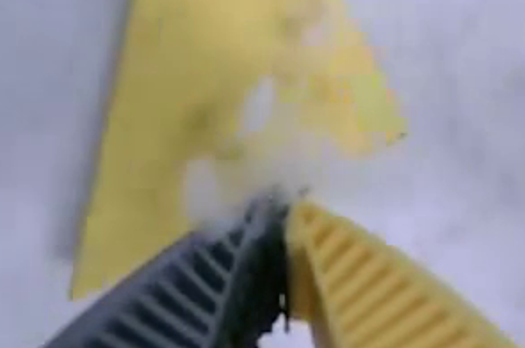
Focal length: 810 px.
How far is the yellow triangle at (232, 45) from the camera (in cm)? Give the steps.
Physical span ≈ 4.5 cm
Endpoints: (128, 23), (382, 78)
Span in pixels = √((382 − 128)² + (78 − 23)²) = 260 px
Distance = focal length × physical span / span in pixels = 810 × 4.5 / 260 = 14.0 cm
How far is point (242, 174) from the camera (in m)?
0.148
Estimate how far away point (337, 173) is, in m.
0.149
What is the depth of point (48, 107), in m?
0.143
